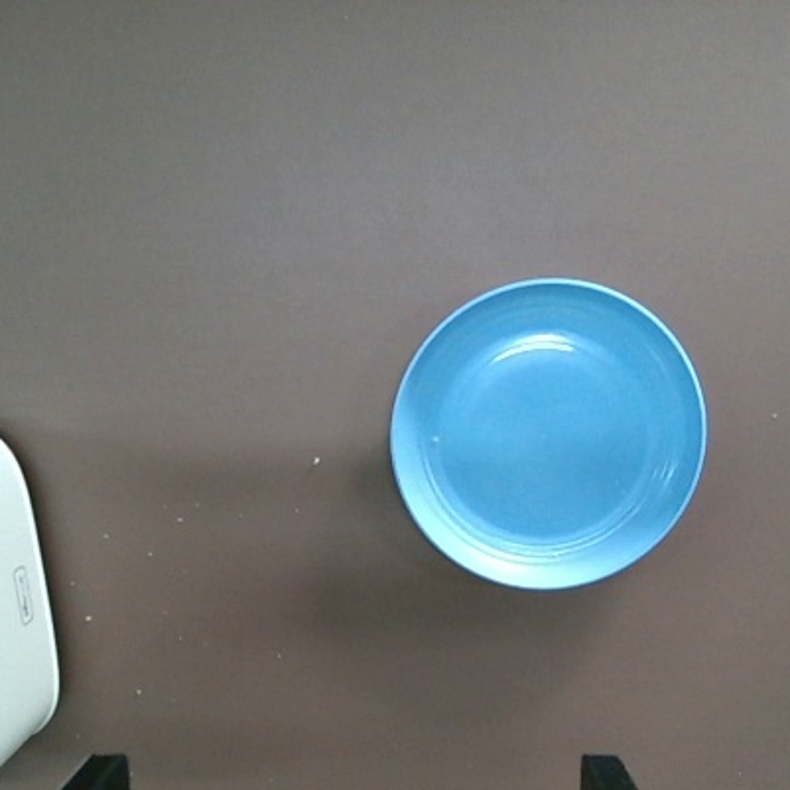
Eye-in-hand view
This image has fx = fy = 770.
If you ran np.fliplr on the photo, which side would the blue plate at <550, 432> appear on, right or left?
left
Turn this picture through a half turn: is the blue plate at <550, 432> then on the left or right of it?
left
